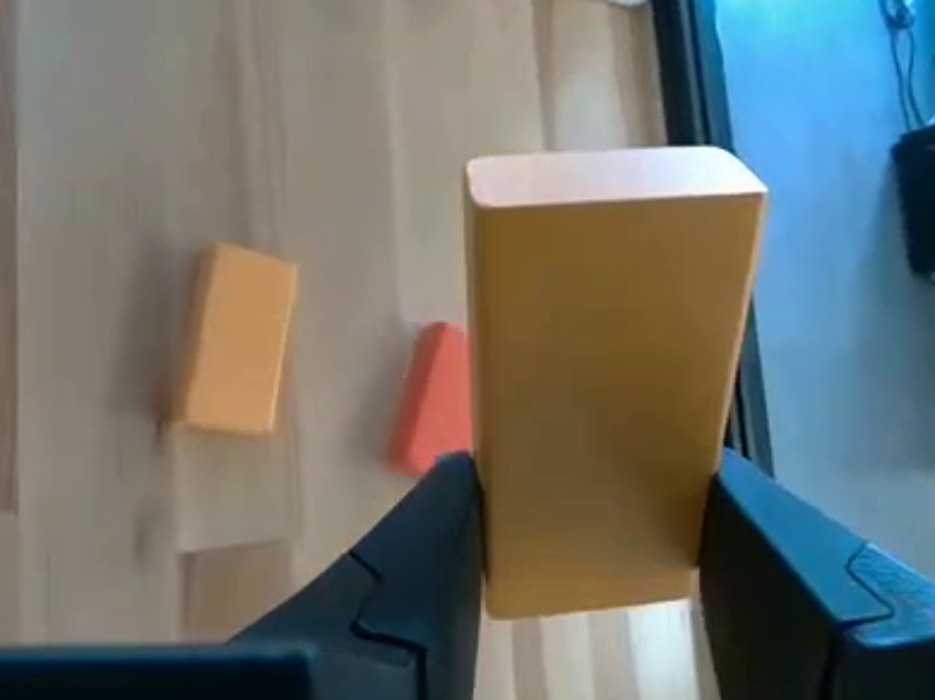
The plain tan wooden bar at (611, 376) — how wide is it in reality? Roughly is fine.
The width of the plain tan wooden bar at (611, 376) is 29 mm.
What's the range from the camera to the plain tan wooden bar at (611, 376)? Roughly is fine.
The plain tan wooden bar at (611, 376) sits 86 mm from the camera.
